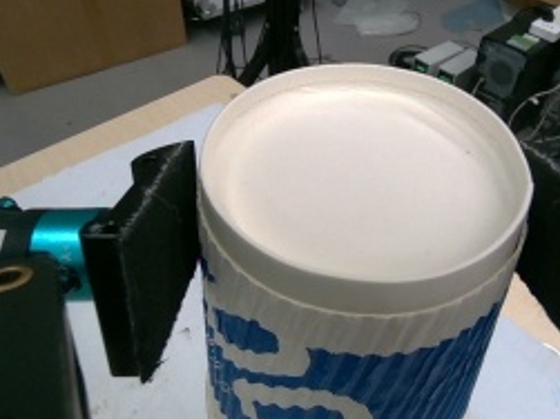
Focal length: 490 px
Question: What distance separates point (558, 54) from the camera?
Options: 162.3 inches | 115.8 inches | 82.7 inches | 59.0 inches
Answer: 59.0 inches

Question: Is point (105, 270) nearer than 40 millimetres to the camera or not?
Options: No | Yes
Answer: No

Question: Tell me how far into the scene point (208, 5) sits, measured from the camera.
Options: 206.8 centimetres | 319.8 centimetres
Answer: 206.8 centimetres

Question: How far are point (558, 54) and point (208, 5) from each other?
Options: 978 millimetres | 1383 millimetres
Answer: 1383 millimetres

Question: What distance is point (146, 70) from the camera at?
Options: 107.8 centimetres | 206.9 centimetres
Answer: 206.9 centimetres

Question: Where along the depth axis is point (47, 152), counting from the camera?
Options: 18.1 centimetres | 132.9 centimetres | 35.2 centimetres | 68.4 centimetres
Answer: 68.4 centimetres

